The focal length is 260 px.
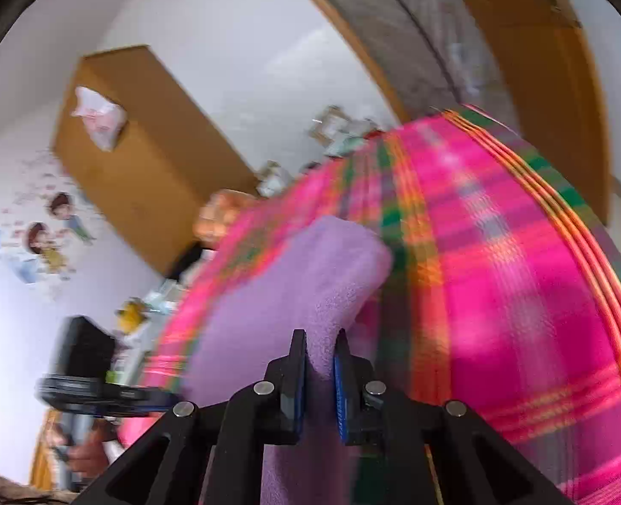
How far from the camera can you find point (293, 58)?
3.786 feet

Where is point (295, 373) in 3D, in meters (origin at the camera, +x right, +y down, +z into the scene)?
(-0.005, 0.042, 0.085)

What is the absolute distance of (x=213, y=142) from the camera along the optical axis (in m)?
1.431

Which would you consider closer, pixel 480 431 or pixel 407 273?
pixel 480 431

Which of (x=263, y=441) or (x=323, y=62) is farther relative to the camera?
(x=323, y=62)

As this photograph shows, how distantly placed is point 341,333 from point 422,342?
94mm

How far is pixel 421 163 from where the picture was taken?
0.367 metres

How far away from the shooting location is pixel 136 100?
0.978m

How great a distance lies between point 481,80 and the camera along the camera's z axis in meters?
1.154

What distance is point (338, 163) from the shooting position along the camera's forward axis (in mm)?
613

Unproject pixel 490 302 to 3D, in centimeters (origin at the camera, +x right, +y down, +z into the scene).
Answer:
(13.0, 3.4, 15.4)

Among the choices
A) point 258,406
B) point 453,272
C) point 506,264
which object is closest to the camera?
point 258,406

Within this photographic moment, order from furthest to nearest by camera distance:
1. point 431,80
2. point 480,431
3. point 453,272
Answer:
point 431,80, point 453,272, point 480,431

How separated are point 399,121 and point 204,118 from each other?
1181mm

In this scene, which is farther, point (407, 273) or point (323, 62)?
point (323, 62)

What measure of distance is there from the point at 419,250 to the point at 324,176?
407 millimetres

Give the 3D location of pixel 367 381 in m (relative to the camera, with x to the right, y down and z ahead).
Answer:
(0.019, 0.043, 0.079)

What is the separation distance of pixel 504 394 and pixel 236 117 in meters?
1.734

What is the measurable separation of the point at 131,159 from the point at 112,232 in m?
0.680

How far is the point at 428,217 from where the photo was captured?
26.7cm

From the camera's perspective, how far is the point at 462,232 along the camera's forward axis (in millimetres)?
218

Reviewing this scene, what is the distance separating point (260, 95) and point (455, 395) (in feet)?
5.332

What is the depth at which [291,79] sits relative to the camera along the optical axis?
4.072ft
